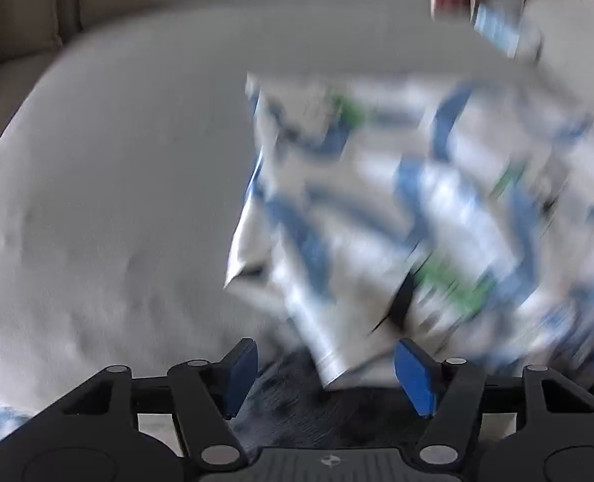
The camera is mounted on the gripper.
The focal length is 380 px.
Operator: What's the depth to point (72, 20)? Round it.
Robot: 54 cm
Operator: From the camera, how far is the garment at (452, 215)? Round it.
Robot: 26 cm
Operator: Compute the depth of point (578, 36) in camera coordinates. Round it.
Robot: 48 cm
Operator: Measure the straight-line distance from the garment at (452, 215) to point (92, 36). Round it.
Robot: 60 cm
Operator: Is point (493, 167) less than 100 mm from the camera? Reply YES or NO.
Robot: NO
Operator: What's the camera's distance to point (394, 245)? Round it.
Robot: 25 cm
